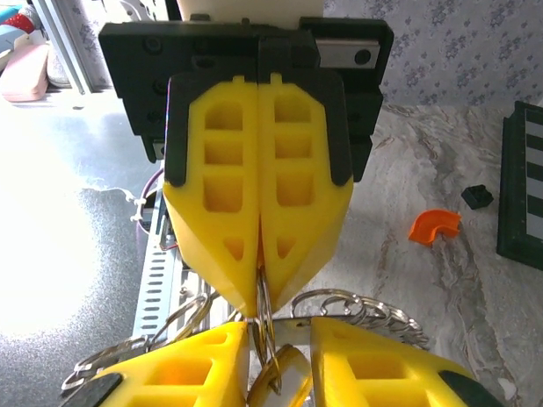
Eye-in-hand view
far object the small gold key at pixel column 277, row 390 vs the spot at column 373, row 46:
the spot at column 373, row 46
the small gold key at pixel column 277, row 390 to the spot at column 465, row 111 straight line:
76 cm
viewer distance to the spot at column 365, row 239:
49 cm
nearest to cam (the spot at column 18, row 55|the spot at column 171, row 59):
the spot at column 171, row 59
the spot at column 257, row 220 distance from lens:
9 cm
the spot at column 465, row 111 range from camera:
70 cm
